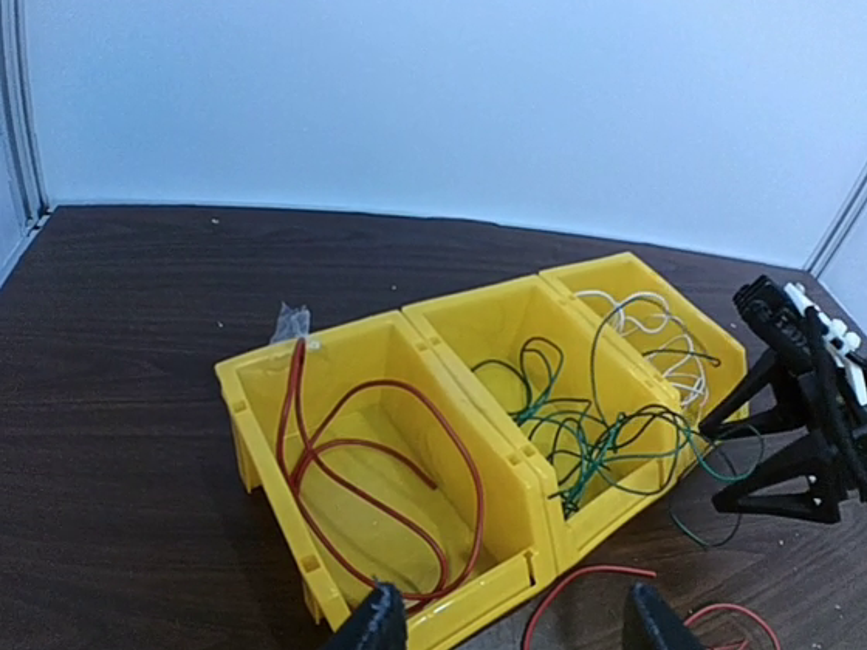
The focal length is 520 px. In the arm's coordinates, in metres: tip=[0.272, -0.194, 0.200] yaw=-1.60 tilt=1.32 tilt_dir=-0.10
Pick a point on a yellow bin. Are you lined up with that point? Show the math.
Yellow bin: at (380, 347)
Going straight down, the gripper lands: below the picture
Error right in the picture ~ -0.050 m
Error up in the picture ~ 0.199 m
Picture right, in the arm's axes = (cos(yaw), sin(yaw)) = (cos(-1.60), sin(-1.60)) = (-0.029, -1.000)
Picture up, in the arm's axes = (-sin(yaw), cos(yaw)) = (1.000, -0.029)
Move = error right * picture right + error up * picture up = -0.050 * (-0.029, -1.000) + 0.199 * (1.000, -0.029) = (0.200, 0.044) m
Goal = tip + move = (0.272, -0.194) + (0.200, 0.044) = (0.472, -0.150) m
Length of the move = sqrt(0.200**2 + 0.044**2) = 0.205 m
Lined up (within 0.02 m)? 0.205 >= 0.02, so no
